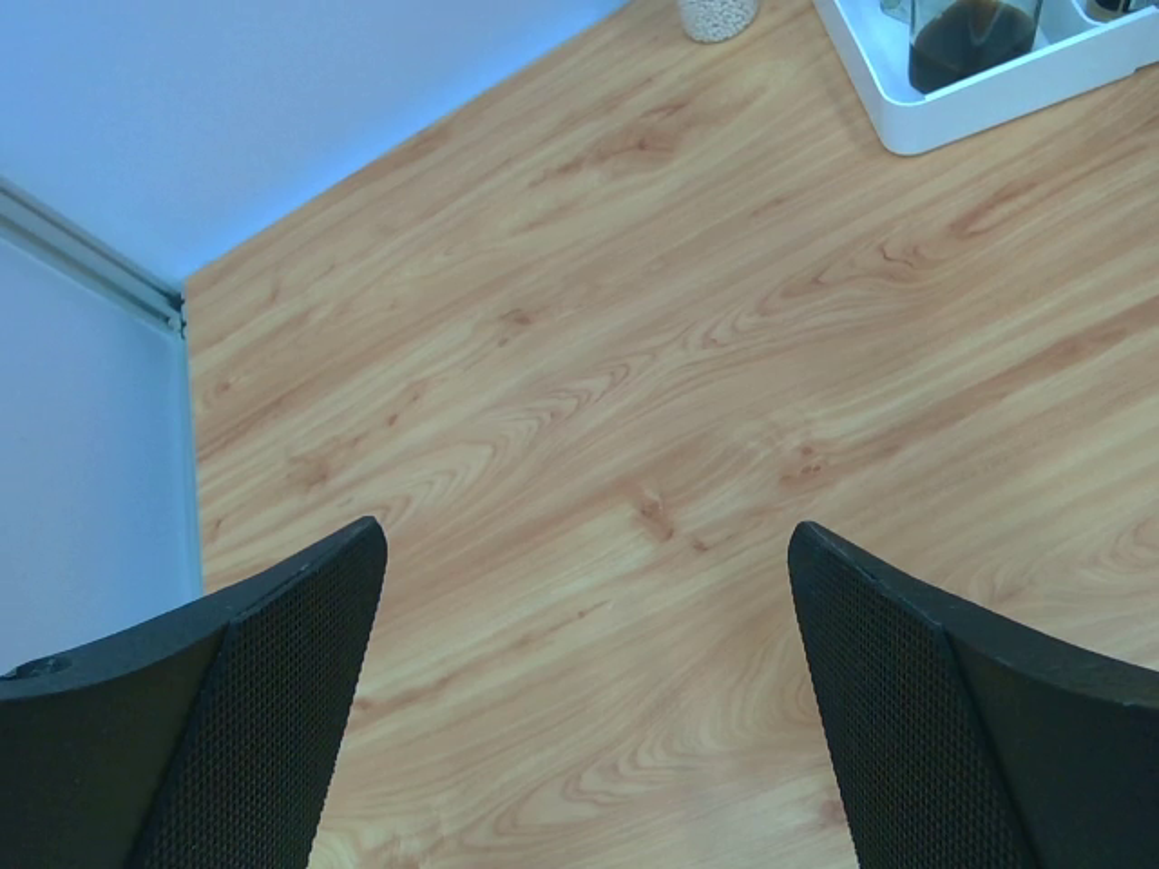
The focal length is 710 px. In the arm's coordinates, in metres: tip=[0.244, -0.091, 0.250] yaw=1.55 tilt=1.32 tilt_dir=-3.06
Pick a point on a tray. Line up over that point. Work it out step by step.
Tray: at (1080, 55)
Going straight down, the gripper lands at: (766, 672)
Error right in the image ≈ 0.205 m
Error up in the image ≈ 0.309 m
Image right, in the arm's axes = (cos(yaw), sin(yaw)) = (cos(1.55), sin(1.55)) = (0.021, 1.000)
Image up, in the arm's axes = (-sin(yaw), cos(yaw)) = (-1.000, 0.021)
Move = error right × image right + error up × image up = 0.205 × (0.021, 1.000) + 0.309 × (-1.000, 0.021) = (-0.305, 0.211) m
New position = tip + move = (0.244, -0.091) + (-0.305, 0.211) = (-0.061, 0.120) m
Length of the move = √((-0.305)² + 0.211²) = 0.371 m
Lined up before the move (within 0.02 m)? 0.371 ≥ 0.02, so no
